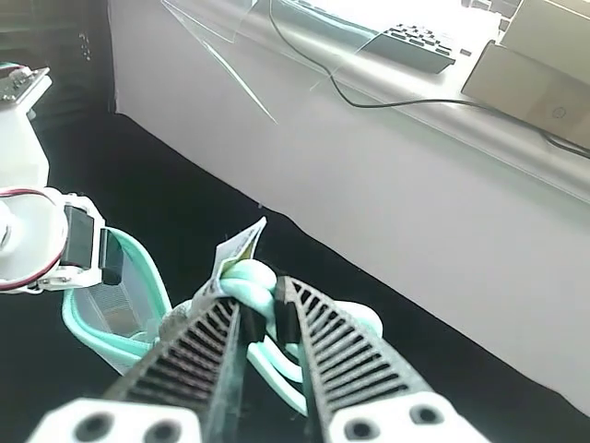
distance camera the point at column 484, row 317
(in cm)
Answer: 54
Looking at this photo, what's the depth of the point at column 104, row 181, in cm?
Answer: 73
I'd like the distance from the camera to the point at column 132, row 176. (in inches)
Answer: 30
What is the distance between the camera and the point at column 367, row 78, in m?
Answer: 0.48
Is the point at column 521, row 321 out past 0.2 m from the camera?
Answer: Yes
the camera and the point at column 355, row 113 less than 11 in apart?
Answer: No
